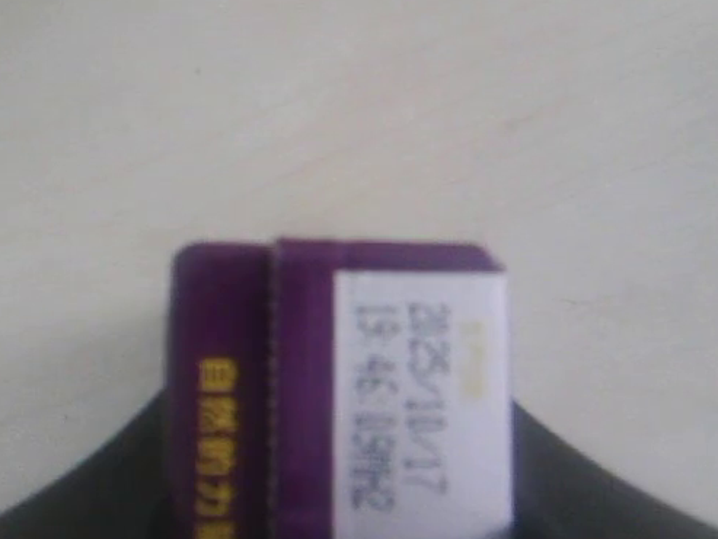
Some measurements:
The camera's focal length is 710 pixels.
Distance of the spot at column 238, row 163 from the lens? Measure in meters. 0.151 m, roughly.
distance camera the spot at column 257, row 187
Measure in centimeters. Roughly 15.1 cm.
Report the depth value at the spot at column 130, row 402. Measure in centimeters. The depth is 14.8 cm.
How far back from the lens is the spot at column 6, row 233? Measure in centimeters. Depth: 14.5 cm.
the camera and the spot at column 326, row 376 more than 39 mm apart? Yes
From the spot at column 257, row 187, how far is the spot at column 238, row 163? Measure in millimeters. Best guess: 6 mm.
